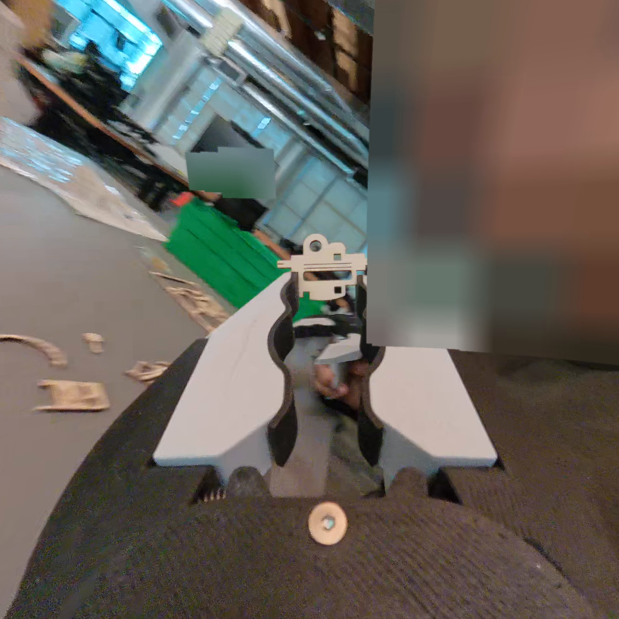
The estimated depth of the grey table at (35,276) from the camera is 27.1 centimeters.
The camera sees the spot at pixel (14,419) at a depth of 16.6 centimeters.
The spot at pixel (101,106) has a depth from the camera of 214.6 centimeters.
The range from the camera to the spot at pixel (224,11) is 243.1 centimeters.
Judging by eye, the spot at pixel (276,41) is 448.9 centimeters from the camera.
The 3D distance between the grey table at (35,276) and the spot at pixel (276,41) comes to 564.1 centimeters.
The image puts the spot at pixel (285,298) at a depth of 11.4 centimeters.
